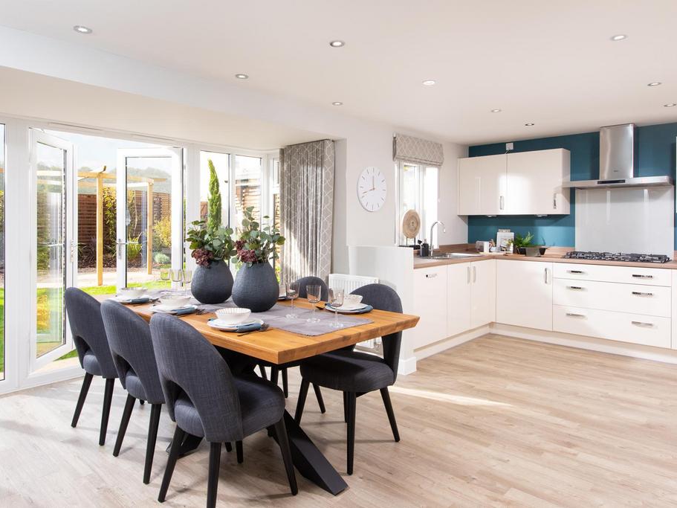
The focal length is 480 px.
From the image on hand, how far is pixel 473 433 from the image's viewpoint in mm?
2927

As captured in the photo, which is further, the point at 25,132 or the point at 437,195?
the point at 437,195

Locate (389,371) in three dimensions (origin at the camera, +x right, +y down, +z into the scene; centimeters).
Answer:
(28, 64, 263)

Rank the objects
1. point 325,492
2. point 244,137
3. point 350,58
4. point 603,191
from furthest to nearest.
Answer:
point 603,191 → point 244,137 → point 350,58 → point 325,492

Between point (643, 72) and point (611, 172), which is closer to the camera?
point (643, 72)

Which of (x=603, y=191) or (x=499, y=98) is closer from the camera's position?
(x=499, y=98)

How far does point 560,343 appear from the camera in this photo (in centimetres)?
515

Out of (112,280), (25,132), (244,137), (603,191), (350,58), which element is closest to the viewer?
(350,58)

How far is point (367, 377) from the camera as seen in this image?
2.49 m

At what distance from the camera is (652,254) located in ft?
16.6

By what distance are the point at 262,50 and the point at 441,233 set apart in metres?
3.74

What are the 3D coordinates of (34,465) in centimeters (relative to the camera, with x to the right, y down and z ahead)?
(-159, 111, 250)

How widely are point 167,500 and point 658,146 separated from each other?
17.9 feet

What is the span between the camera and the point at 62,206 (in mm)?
4078

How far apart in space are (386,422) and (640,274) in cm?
310

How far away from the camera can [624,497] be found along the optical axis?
2.25 metres

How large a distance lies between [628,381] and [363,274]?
237 centimetres

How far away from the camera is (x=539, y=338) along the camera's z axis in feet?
17.4

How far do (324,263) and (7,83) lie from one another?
2820mm

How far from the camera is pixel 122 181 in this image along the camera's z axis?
4.50 m

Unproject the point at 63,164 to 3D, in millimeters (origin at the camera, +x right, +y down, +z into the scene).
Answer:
(-2371, -769, 4109)

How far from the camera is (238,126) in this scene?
3.99m

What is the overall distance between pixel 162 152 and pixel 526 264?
397 cm
